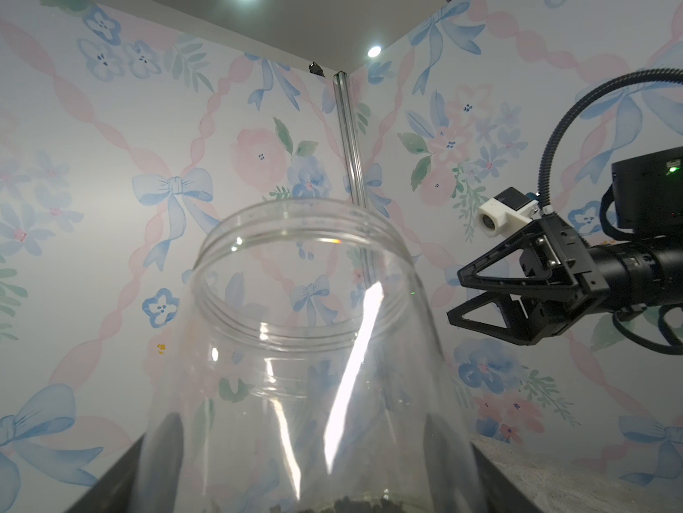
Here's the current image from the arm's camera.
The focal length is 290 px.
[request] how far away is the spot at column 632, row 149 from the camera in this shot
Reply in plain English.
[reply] Approximately 0.544 m.
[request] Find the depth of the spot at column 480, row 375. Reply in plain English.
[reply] About 0.768 m.
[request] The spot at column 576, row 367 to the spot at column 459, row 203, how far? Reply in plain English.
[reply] That's roughly 0.397 m.
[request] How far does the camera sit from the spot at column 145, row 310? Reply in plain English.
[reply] Depth: 0.441 m.
